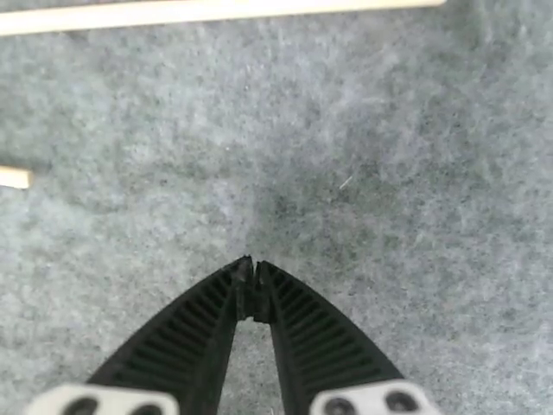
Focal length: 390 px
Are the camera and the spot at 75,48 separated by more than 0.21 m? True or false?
false
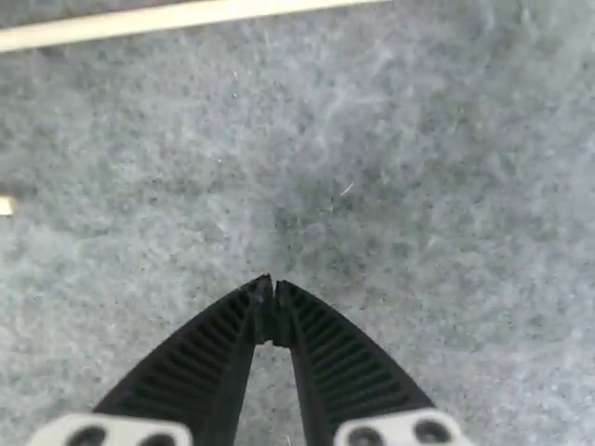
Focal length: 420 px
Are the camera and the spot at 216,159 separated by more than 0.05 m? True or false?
true
